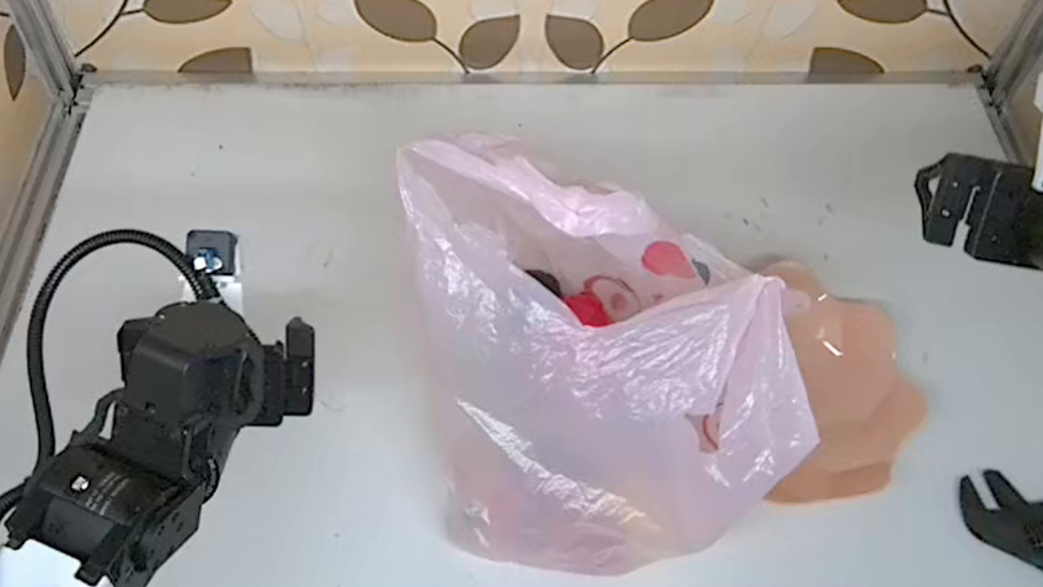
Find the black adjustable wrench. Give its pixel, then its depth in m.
(1007, 524), 0.872 m
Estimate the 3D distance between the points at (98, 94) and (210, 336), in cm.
75.7
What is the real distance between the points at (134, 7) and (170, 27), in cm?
4.8
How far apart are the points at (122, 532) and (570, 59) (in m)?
0.86
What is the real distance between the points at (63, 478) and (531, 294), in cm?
33.9
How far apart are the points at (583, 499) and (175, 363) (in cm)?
34.9
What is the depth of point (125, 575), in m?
0.53
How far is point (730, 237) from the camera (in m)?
1.08
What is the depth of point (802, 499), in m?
0.84
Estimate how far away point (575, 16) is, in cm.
119.9
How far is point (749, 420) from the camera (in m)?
0.70
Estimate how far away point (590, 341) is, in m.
0.72
